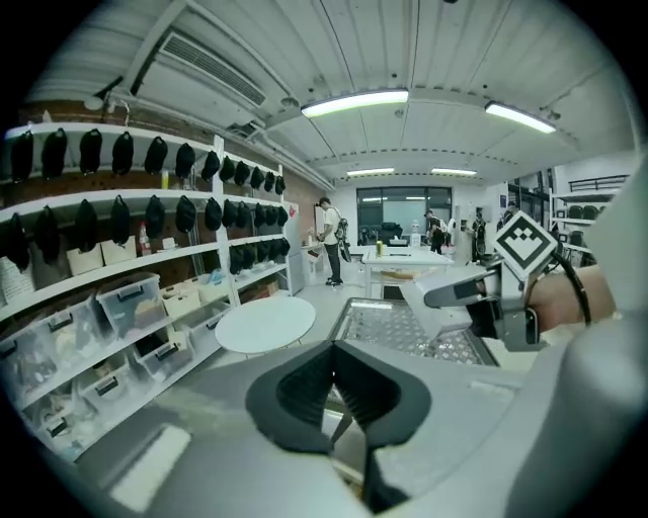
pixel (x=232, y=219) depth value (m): 1.198
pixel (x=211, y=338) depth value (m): 1.001
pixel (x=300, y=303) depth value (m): 0.854
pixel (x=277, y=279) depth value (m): 2.251
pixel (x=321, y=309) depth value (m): 2.028
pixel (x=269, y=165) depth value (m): 2.451
